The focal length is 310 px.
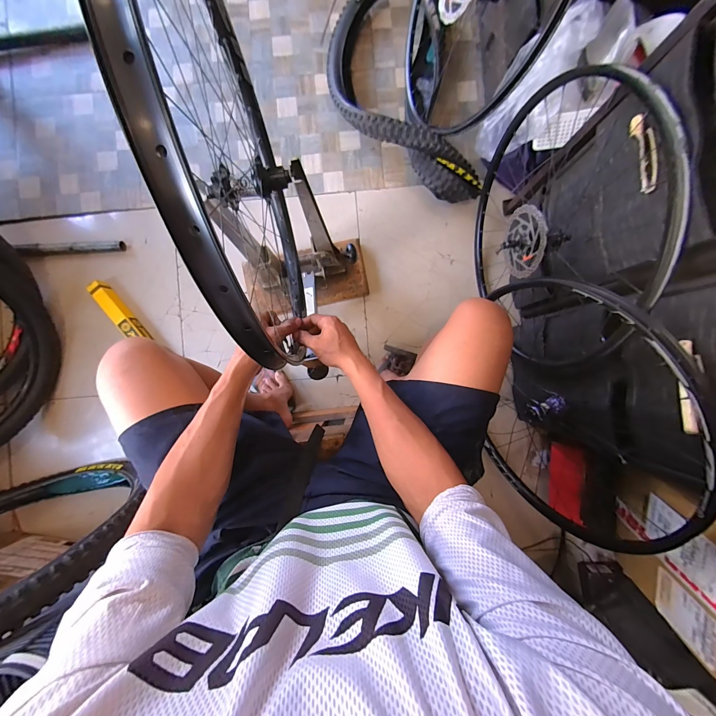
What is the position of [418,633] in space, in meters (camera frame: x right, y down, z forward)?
(0.043, 0.198, 0.224)

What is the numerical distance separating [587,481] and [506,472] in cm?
18.8

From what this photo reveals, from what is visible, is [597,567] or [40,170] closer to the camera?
[597,567]

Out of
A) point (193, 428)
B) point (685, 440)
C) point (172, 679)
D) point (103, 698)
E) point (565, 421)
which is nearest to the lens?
point (103, 698)

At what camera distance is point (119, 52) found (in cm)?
21.4

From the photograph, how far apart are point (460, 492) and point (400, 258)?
2.664ft

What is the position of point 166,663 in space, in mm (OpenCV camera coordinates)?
(-135, 215, 220)

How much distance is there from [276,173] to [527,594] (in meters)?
0.580

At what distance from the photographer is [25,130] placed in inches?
41.00

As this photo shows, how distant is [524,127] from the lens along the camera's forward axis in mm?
754

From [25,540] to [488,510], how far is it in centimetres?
135.2

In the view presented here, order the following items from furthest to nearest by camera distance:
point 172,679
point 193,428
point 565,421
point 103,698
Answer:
point 565,421
point 193,428
point 172,679
point 103,698

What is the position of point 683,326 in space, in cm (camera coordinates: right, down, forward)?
(51.6, -5.0, 49.6)

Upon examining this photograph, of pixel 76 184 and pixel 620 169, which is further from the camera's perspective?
pixel 76 184

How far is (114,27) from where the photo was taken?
0.208 m

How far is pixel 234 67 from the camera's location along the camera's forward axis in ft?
1.844

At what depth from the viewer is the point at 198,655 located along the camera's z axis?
0.762 ft

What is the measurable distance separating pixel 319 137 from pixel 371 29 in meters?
0.393

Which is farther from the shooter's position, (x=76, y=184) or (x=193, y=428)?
(x=76, y=184)

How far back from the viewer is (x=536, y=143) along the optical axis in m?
0.815

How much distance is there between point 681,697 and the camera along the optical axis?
619 mm

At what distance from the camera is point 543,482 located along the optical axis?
0.937 metres

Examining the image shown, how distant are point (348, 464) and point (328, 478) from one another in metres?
0.041
